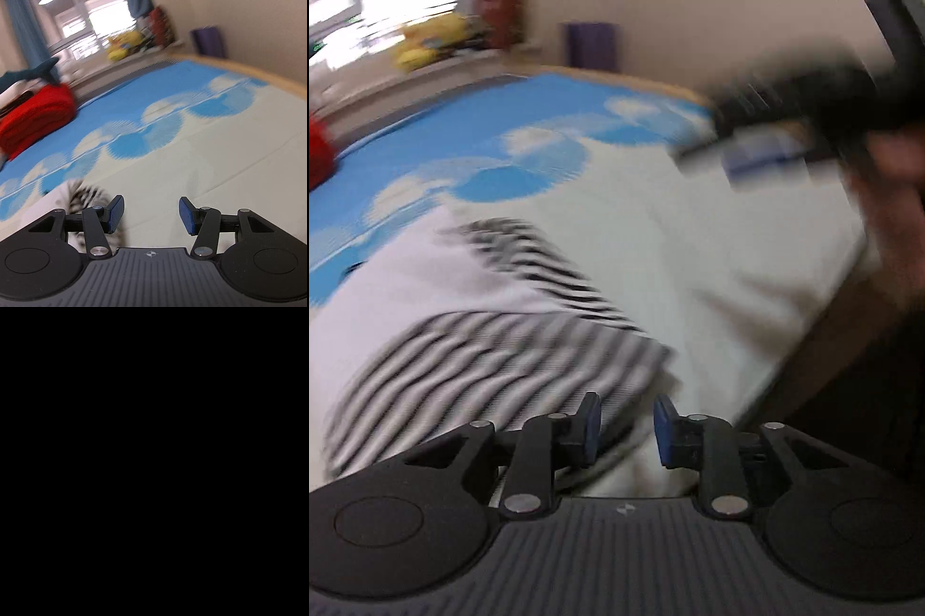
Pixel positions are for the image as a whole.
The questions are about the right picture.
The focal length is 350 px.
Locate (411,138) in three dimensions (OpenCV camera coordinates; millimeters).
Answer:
(-548, -447, 737)

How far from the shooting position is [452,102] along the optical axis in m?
0.940

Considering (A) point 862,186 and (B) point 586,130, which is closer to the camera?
(A) point 862,186

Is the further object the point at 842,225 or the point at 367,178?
the point at 367,178

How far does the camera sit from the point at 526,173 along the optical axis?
0.548 metres

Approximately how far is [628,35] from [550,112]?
715 millimetres

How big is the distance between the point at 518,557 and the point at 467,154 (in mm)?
739

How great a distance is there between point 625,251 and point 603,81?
2.728 feet

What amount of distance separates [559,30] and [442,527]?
5.291 ft

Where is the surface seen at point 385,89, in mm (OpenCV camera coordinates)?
(-878, -815, 909)

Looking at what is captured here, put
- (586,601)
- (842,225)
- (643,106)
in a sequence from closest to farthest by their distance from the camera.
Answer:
(586,601), (842,225), (643,106)

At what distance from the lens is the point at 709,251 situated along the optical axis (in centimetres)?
40.7

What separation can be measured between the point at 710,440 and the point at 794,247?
40.8 cm

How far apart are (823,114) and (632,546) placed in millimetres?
172

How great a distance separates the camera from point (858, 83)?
104mm

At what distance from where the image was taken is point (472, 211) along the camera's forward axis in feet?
1.545

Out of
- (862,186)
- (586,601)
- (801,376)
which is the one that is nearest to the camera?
(586,601)

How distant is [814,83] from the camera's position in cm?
11.5

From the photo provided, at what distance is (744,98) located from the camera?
0.138 metres

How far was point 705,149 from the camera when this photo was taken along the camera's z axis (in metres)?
0.173

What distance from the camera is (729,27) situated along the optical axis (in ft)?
2.786

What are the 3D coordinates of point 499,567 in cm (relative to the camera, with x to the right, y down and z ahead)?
(-1.9, 4.0, 4.2)
